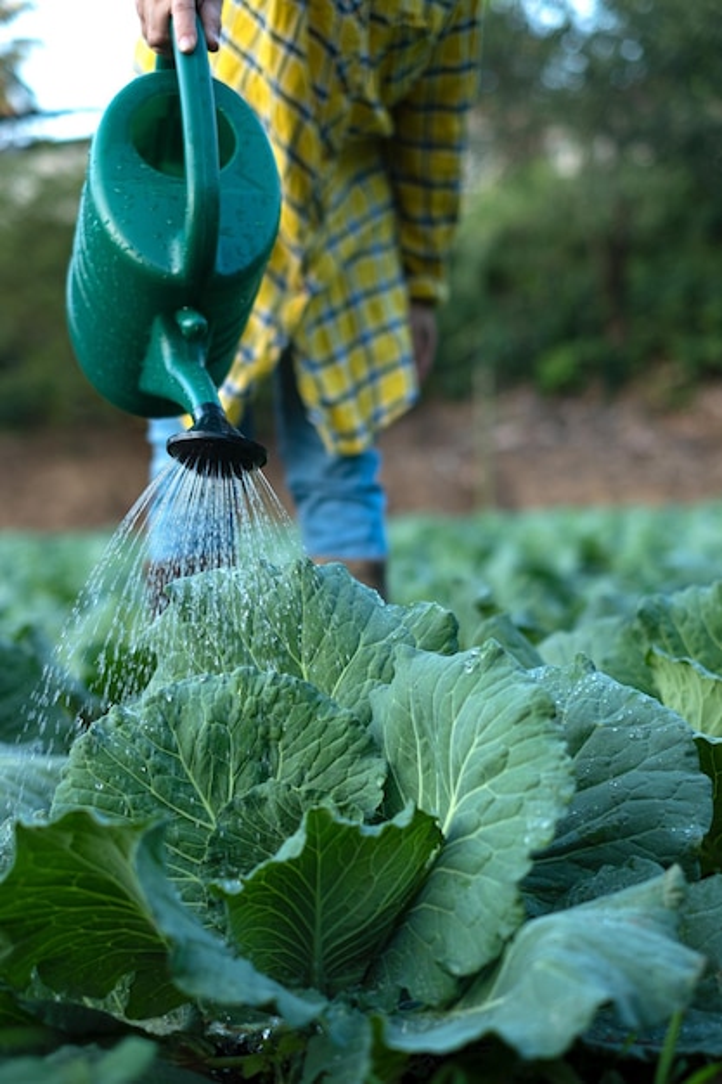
<question>Edge to edge, how wide is the green watering can? Tell me briefly.</question>
<answer>Somewhere near 18 cm.</answer>
<question>From where this photo was taken, how far away is the green watering can? Tell me briefly.</question>
<answer>I'd say 168 cm.</answer>
<question>Between the rubber boot seen at (362, 572) and the green leaf seen at (473, 797), which is nearer the lens? Tell me briefly.</question>
<answer>The green leaf.</answer>
<question>What is the distance between the watering can handle seen at (198, 156) and the green watering can seen at (172, 253), measured point to point? Tell me briefly.</question>
<answer>Roughly 10 cm in a straight line.</answer>
